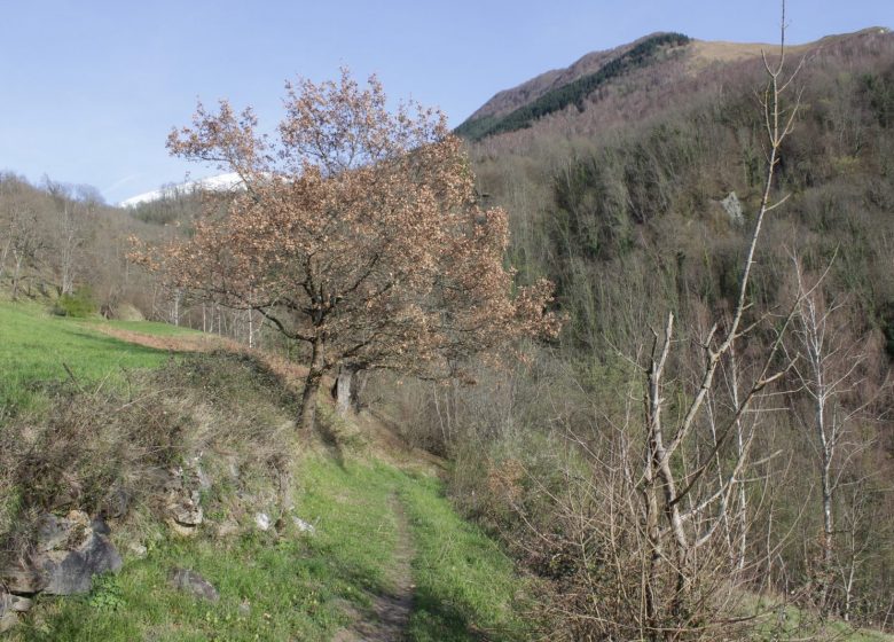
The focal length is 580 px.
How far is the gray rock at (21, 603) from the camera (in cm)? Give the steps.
Edges: (6, 600), (32, 605)
Actual span ≈ 21.4 cm
Apparent span = √((32 − 6)² + (605 − 600)²) = 26 px
Distance from the camera = focal length × actual span / apparent span = 580 × 21.4 / 26 = 477.4 cm
